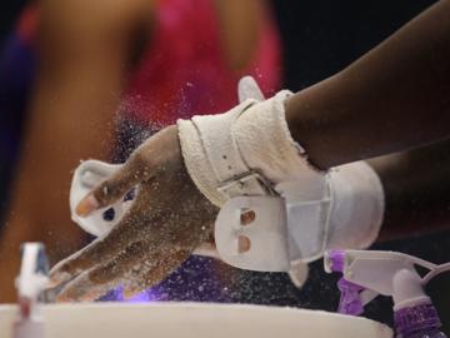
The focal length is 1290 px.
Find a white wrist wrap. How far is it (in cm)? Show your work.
Position in the image: (243, 150)
Edge pixels: (183, 155), (299, 145)
Size in pixels = √((299 − 183)² + (155 − 145)²) = 116 px
True size ≈ 8.0 cm
Distance = focal length × true size / size in pixels = 1290 × 8.0 / 116 = 89.0 cm
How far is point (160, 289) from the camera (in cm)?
97.9
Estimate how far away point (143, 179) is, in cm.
92.0
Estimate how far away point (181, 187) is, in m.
0.912
